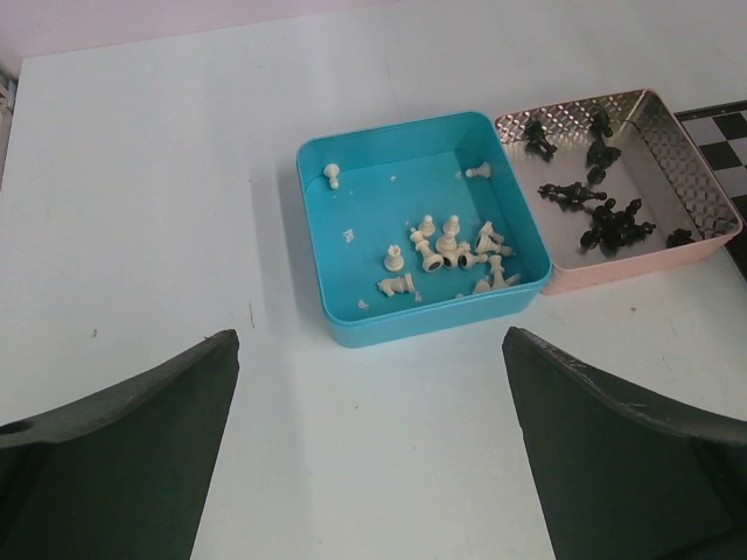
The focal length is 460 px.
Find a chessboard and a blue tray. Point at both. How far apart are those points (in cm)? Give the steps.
Chessboard: at (717, 128), depth ≈ 46.2 cm
Blue tray: at (400, 175), depth ≈ 46.1 cm
Offset across the image ≈ 32.8 cm
Depth offset = 46.2 − 46.1 = 0.1 cm
Total distance = √(offset across the image² + depth offset²) = √(32.8² + 0.1²) = 32.8 cm
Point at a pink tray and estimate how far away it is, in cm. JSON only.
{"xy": [662, 169], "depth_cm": 45.3}
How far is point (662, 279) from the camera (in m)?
0.410
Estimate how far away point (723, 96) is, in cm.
49.9
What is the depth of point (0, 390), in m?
0.382
